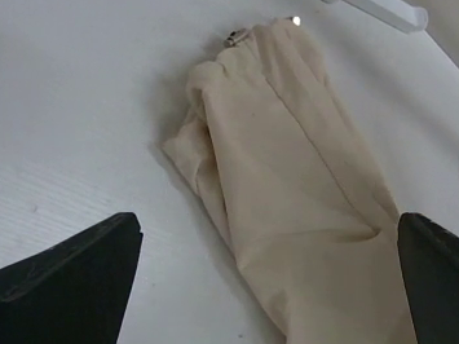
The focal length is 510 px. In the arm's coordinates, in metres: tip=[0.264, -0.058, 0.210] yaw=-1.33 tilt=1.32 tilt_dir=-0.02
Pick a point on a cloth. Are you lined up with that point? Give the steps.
Cloth: pixel (268, 148)
Going straight down, the gripper lands at: (33, 280)
Error right in the picture: about 0.159 m
Error up in the picture: about 0.116 m
Picture right, in the arm's axes = (cos(yaw), sin(yaw)) = (cos(-1.33), sin(-1.33)) = (0.238, -0.971)
Picture up, in the arm's axes = (-sin(yaw), cos(yaw)) = (0.971, 0.238)
Move = error right * picture right + error up * picture up = 0.159 * (0.238, -0.971) + 0.116 * (0.971, 0.238) = (0.150, -0.127) m
New position = tip + move = (0.264, -0.058) + (0.150, -0.127) = (0.414, -0.185) m
Distance to move = sqrt(0.150^2 + (-0.127)^2) = 0.197 m
Lined up (within 0.02 m)? 0.197 >= 0.02, so no
